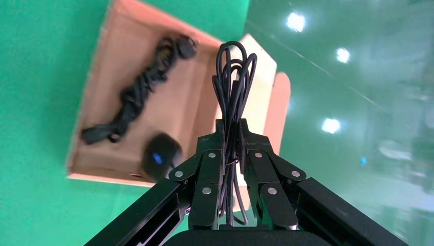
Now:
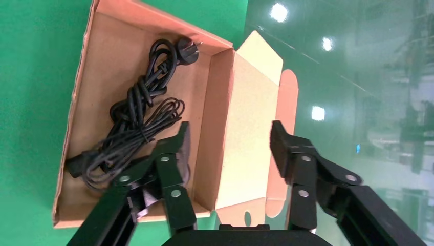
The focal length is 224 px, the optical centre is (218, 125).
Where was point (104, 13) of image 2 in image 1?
[122, 14]
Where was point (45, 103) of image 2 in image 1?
[68, 82]
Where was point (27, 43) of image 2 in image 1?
[59, 33]
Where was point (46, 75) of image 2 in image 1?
[71, 59]
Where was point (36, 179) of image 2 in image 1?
[56, 141]
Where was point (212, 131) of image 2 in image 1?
[205, 119]
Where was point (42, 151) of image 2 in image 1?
[62, 120]
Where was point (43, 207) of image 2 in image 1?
[59, 165]
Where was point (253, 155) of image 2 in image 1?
hidden
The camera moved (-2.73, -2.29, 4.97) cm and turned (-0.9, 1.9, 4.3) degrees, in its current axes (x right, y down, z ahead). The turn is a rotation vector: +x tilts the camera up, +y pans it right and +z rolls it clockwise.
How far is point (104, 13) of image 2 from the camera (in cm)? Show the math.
Match in image 1: (122, 14)
Lens distortion: small
With the camera's turn undone = (122, 14) rotated by (0.9, -1.9, -4.3) degrees = (104, 16)
Disparity in y = 16 - 13 = 3 px, too small to triangulate
Depth by eye ~ 26.2 cm
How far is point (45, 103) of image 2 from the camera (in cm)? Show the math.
Match in image 1: (68, 82)
Lens distortion: small
With the camera's turn undone = (68, 82) rotated by (0.9, -1.9, -4.3) degrees = (54, 89)
Disparity in y = 89 - 103 = -14 px
Pixels from centre = 89 - 125 = -36 px
Depth = (focal length * move down - pixels from centre * move ahead) / disparity = (224 * (-2.29) - (-36) * 4.97) / (-14) = (-512.96 - (-178.92)) / (-14) = -334.04 / (-14) = 23.9 cm
